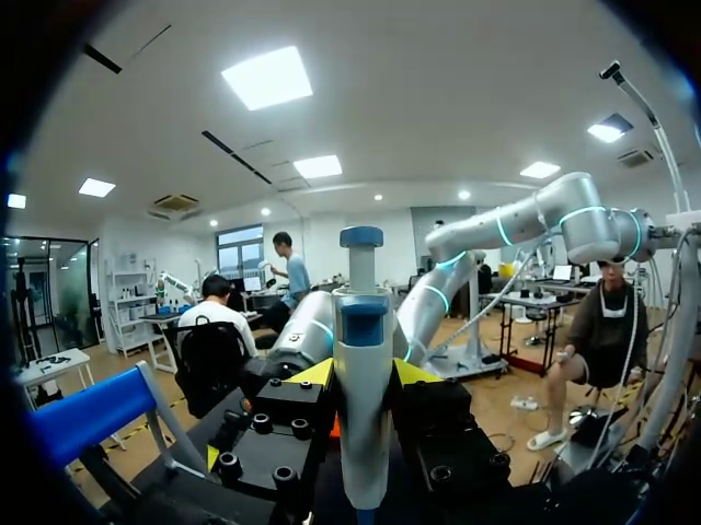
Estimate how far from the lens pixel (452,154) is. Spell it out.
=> two hundred eighty-three centimetres
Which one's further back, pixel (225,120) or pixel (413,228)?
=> pixel (413,228)
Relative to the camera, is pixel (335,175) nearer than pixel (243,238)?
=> yes
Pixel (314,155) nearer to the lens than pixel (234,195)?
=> yes
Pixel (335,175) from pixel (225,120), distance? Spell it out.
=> two hundred ten centimetres
